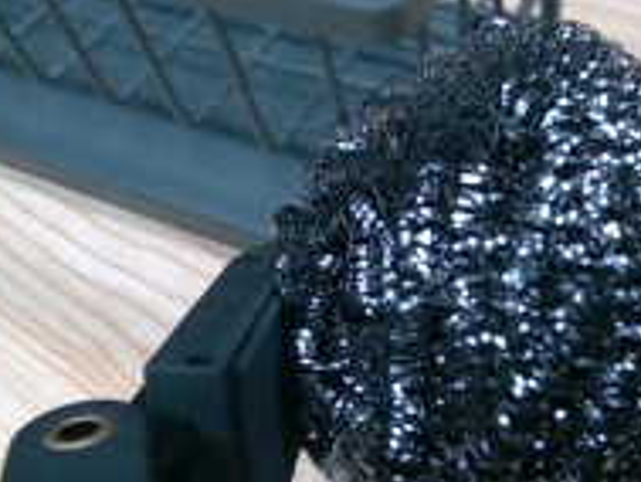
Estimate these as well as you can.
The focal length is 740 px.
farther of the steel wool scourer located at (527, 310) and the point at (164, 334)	the point at (164, 334)
